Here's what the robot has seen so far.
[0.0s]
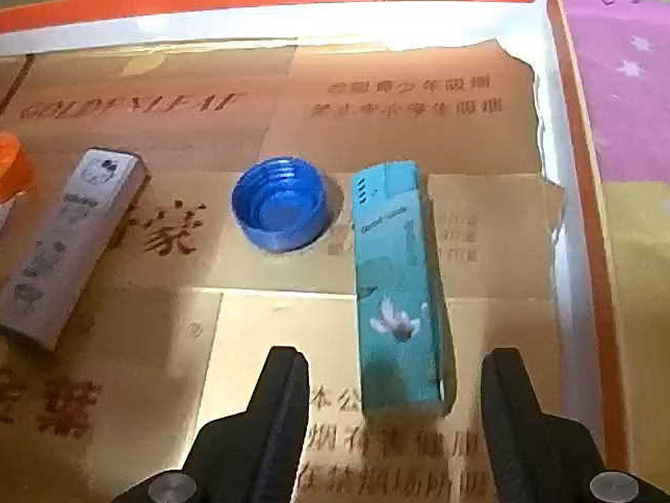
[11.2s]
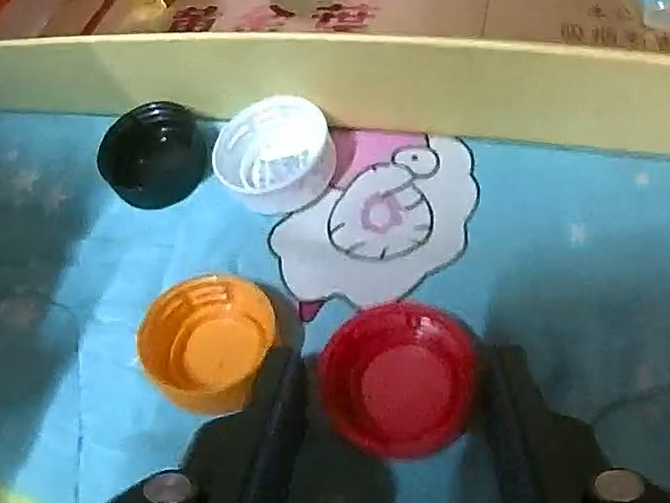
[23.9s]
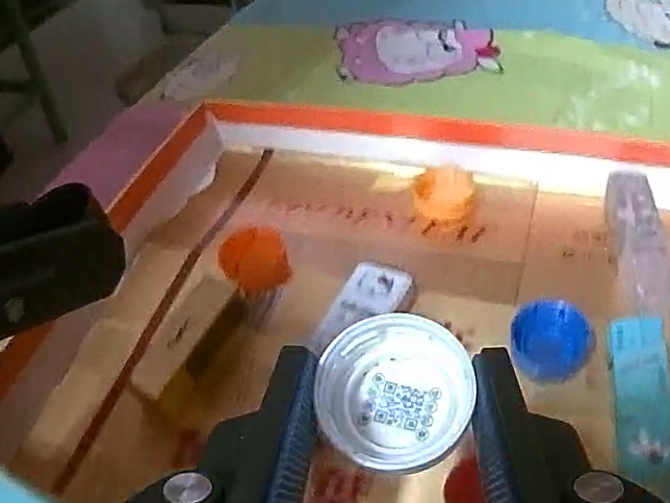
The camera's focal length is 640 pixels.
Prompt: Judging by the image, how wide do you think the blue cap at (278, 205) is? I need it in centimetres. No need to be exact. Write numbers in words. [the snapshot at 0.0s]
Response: Three centimetres

